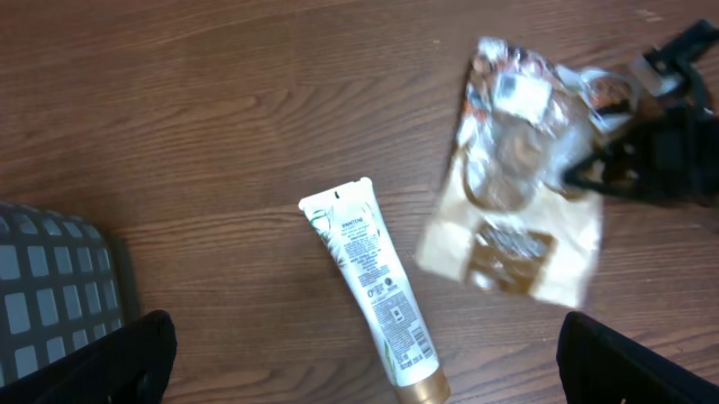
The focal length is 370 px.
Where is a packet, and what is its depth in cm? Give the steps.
Pixel: (510, 239)
Edges: (497, 289), (562, 67)
Size in pixels = sqrt((562 - 497)^2 + (289 - 67)^2) = 231 px
Physical size: about 22.9 cm
Distance from the camera = focal length * physical size / size in pixels = 370 * 22.9 / 231 = 36.7 cm
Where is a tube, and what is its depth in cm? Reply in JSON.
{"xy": [340, 211], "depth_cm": 34.6}
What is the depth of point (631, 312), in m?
0.34
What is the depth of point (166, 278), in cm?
38.5
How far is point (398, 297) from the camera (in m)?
0.33
